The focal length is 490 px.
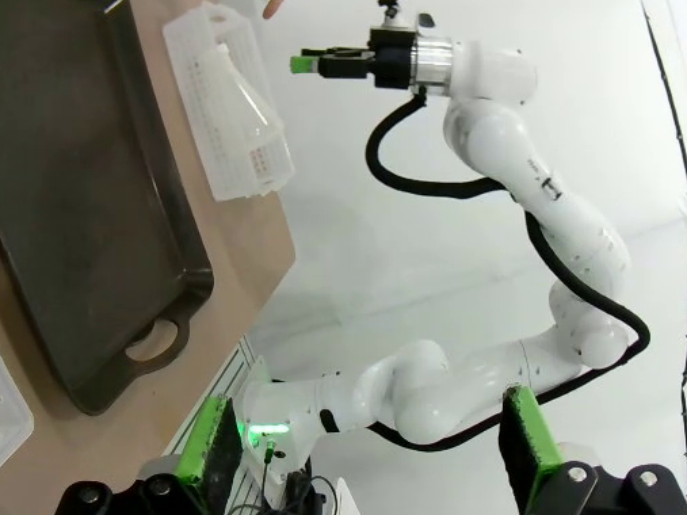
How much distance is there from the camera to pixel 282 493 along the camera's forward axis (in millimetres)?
987

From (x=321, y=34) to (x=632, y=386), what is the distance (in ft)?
5.779

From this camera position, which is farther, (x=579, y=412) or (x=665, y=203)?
(x=579, y=412)

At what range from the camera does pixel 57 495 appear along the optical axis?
10.95 inches

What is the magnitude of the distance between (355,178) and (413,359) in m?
0.874

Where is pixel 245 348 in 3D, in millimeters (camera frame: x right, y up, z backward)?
(-204, -191, -1008)

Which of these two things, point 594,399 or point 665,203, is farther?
point 594,399

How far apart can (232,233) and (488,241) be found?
3.932 ft

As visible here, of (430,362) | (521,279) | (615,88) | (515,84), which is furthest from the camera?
(521,279)

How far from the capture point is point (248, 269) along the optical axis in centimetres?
74.0

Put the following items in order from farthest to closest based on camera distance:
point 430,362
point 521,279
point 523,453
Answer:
point 521,279
point 430,362
point 523,453

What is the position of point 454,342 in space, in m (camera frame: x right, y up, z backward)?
(0.435, -0.333, -1.883)

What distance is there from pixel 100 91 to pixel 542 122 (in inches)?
53.88

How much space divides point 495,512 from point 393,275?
122.3cm

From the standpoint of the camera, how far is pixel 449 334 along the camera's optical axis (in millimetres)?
1875

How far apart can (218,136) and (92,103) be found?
0.221 meters

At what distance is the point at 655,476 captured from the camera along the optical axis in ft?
0.273

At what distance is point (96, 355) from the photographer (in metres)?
0.369

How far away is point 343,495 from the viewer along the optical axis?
4.251ft

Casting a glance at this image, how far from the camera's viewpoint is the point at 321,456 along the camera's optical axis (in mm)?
1964

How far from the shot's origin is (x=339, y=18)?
1410 millimetres

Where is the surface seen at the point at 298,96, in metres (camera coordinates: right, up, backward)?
(-0.145, 0.518, -1.532)
